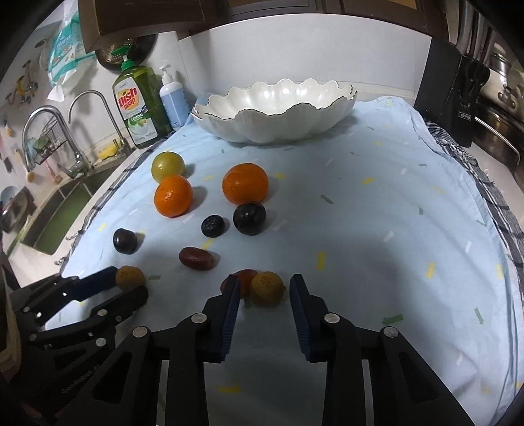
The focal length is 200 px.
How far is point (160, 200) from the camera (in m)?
0.189
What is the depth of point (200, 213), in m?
0.201
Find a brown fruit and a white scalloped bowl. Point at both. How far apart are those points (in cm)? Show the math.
Brown fruit: pixel (199, 259), depth ≈ 14.9 cm
White scalloped bowl: pixel (261, 114), depth ≈ 20.6 cm
Gap across the image ≈ 16.0 cm
Depth gap = 20.6 - 14.9 = 5.7 cm
Total distance = √(gap across the image² + depth gap²) = √(16.0² + 5.7²) = 17.0 cm
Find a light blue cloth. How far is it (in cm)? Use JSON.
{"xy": [399, 234], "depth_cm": 14.2}
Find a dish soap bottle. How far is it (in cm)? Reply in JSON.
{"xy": [135, 90], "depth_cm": 31.5}
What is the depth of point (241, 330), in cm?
11.6
